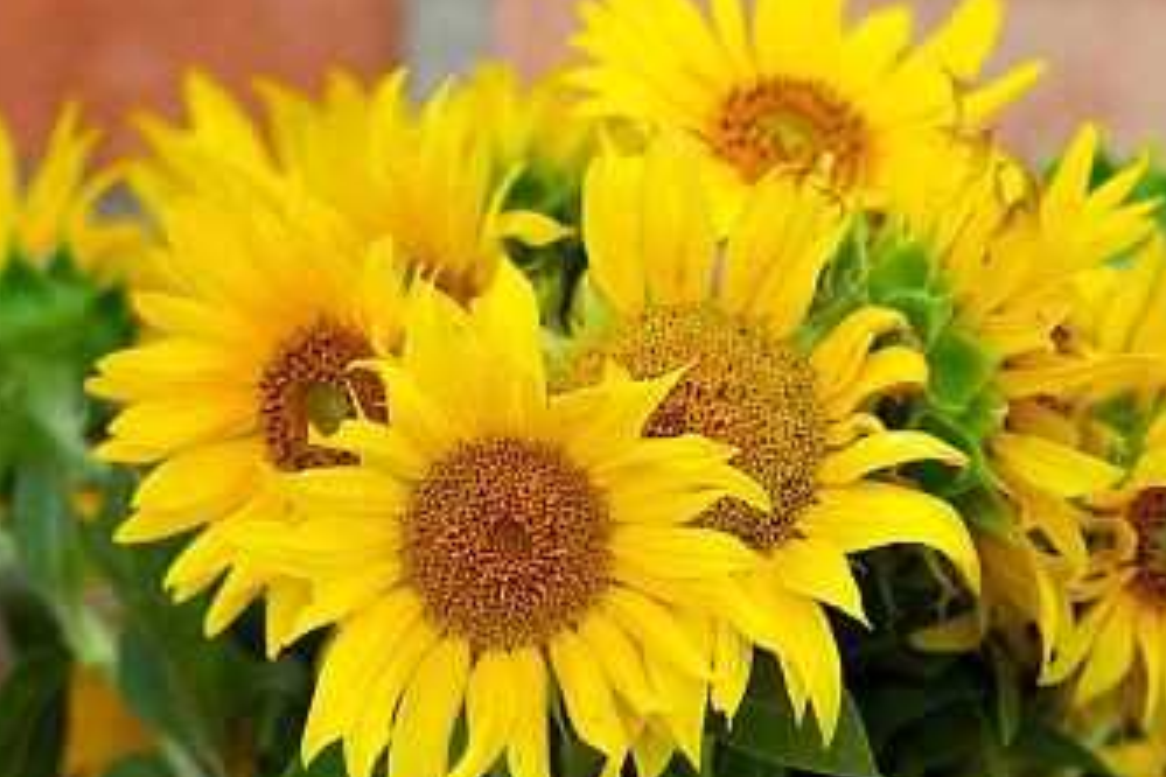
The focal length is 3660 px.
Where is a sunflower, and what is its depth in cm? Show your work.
Location: (761, 397)
Endpoints: (656, 145), (838, 726)
Apparent size = √((838 − 656)² + (726 − 145)²) = 609 px
True size ≈ 11.5 cm
Depth = focal length × true size ÷ apparent size = 3660 × 11.5 ÷ 609 = 69.1 cm
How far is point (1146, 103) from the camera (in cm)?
114.9
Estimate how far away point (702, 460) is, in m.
0.67
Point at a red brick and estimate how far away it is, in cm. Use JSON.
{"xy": [1104, 50], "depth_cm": 114.6}
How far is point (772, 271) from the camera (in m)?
0.70
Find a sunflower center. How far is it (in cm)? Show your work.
Location: (723, 404)
Endpoints: (621, 316), (814, 488)
Apparent size = √((814 − 621)² + (488 − 316)²) = 259 px
True size ≈ 4.9 cm
Depth = focal length × true size ÷ apparent size = 3660 × 4.9 ÷ 259 = 69.2 cm
